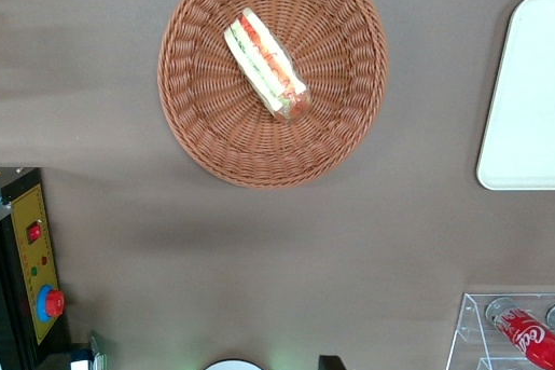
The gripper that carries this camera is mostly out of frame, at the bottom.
* **finger alignment to the sandwich:** Right 6.1 centimeters / up 19.4 centimeters.
* **the sandwich distance from lens:** 52.2 centimeters.
